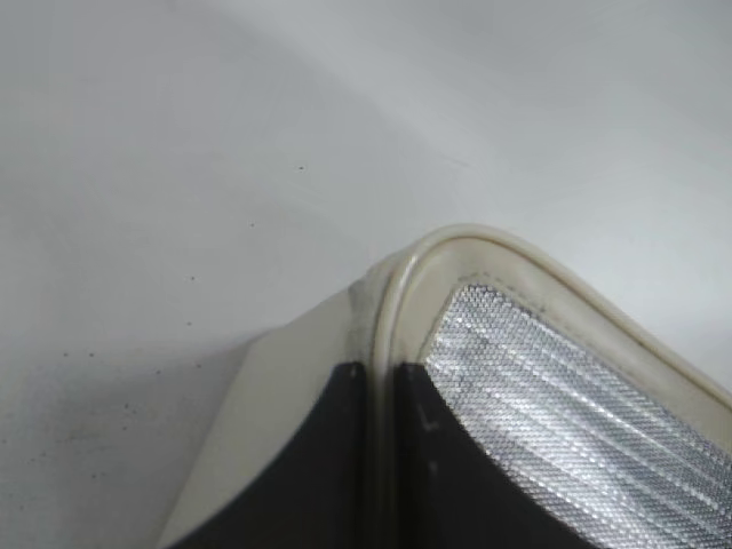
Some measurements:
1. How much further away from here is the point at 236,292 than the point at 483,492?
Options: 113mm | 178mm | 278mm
178mm
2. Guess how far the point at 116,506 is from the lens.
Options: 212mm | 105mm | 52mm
212mm
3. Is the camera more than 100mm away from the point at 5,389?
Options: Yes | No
Yes
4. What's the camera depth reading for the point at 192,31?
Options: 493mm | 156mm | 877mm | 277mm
277mm
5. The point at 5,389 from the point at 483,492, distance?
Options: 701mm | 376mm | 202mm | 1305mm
202mm
